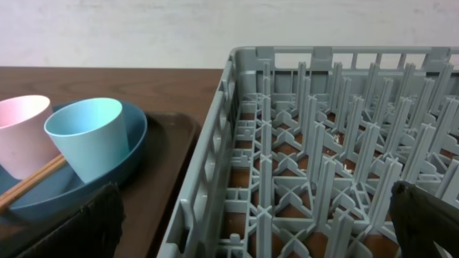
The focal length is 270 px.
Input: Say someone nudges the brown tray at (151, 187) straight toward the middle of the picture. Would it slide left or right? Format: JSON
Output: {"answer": "right"}
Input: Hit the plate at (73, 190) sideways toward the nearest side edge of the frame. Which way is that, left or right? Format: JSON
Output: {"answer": "left"}
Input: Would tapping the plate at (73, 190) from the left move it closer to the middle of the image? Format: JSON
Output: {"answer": "yes"}
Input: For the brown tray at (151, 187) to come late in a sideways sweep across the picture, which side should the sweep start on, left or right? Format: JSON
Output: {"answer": "right"}
